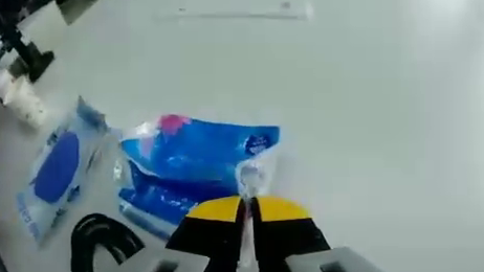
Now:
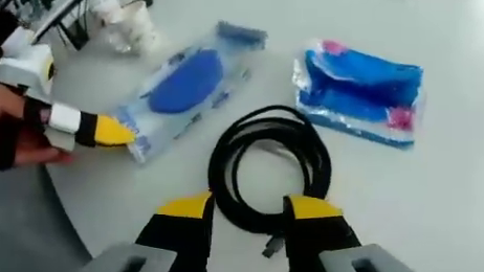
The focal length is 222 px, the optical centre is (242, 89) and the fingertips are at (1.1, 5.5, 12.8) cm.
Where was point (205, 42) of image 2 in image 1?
[72, 118]
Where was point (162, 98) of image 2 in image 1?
[41, 187]
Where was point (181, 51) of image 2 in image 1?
[56, 130]
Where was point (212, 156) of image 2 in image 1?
[71, 250]
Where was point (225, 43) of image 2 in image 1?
[82, 123]
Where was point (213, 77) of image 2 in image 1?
[71, 166]
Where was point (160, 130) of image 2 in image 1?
[42, 218]
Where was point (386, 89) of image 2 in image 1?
[201, 181]
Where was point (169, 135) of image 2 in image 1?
[47, 224]
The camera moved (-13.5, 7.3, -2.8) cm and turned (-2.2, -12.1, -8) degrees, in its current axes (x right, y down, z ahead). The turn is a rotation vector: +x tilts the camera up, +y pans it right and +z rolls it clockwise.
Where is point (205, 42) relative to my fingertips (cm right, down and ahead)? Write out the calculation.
Same point in image 1: (72, 118)
Lens distortion: too large to triangulate
Depth by eye ≈ 32.2 cm
Right of the camera ≈ -5.4 cm
Down from the camera ≈ -7.0 cm
Offset = (right, down, depth) − fingertips = (-5.4, -7.0, 32.2) − (1.1, 5.5, 12.8) = (-6.5, -12.5, 19.4) cm
Would the fingertips close on that exact spot? no
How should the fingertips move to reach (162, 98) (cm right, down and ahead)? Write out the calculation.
Same point in image 1: (41, 187)
Lens distortion: too large to triangulate
Depth by eye ≈ 26.5 cm
Right of the camera ≈ -9.9 cm
Down from the camera ≈ 1.2 cm
Offset = (right, down, depth) − fingertips = (-9.9, 1.2, 26.5) − (1.1, 5.5, 12.8) = (-11.0, -4.3, 13.7) cm
Would the fingertips close on that exact spot? no
